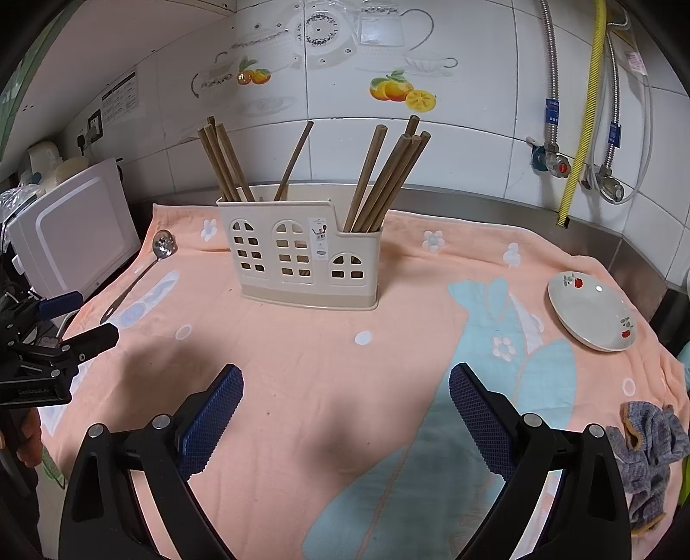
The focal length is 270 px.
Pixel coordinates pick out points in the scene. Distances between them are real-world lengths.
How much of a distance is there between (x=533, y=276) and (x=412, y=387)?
0.31 meters

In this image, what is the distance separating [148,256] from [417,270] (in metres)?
0.55

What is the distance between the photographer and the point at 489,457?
0.06m

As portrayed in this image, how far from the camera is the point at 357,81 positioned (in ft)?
1.00

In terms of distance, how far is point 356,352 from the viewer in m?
0.28

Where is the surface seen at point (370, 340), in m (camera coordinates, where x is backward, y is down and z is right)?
(-0.299, 0.053, 0.030)

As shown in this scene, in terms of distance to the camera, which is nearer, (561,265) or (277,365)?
(277,365)

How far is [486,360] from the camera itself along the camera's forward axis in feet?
0.87

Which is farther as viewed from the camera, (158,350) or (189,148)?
(189,148)

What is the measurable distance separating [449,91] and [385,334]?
36.2 cm

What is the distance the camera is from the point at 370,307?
1.104 ft

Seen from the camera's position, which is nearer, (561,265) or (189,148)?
(561,265)

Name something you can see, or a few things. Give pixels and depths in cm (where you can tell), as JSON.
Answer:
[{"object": "grey rag", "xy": [649, 448]}, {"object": "yellow hose", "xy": [589, 113]}, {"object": "steel slotted spoon", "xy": [164, 245], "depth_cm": 46.3}, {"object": "cream utensil holder", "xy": [302, 262], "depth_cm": 30.3}, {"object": "small flowered plate", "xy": [593, 312]}]

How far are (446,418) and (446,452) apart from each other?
3.5cm

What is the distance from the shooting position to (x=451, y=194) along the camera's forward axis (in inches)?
14.47

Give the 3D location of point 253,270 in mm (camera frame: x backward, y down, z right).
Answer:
(-328, -29, -117)

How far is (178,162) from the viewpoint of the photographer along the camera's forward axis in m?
0.43

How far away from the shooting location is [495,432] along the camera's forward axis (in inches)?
2.51
